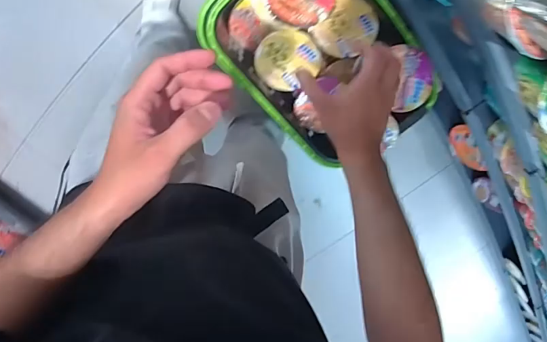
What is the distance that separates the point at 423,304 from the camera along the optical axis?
1.404 feet

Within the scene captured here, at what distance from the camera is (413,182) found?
69.43 inches

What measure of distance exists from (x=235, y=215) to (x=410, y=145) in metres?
1.295

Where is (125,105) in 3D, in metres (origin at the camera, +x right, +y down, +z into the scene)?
(-0.114, -0.054, 0.312)

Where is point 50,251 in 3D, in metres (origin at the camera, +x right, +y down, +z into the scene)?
(-0.183, 0.061, 0.302)

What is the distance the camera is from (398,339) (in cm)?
40.3

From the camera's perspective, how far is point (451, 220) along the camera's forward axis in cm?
185.7

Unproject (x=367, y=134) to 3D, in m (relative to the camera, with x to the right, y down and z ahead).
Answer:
(0.111, -0.045, 0.487)

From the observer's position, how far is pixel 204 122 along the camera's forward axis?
299 millimetres

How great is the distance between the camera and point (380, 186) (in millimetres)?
480

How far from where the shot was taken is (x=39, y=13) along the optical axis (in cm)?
114.7

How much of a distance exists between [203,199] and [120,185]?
197mm

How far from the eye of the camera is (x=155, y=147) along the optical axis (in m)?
0.292

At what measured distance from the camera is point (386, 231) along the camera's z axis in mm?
455
